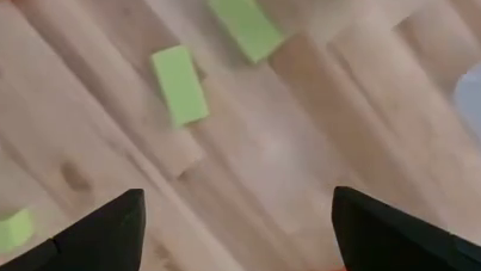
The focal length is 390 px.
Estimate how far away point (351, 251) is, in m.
0.095
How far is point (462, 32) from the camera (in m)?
0.302
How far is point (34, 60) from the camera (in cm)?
33.9
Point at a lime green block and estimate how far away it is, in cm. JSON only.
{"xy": [235, 6], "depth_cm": 30.1}
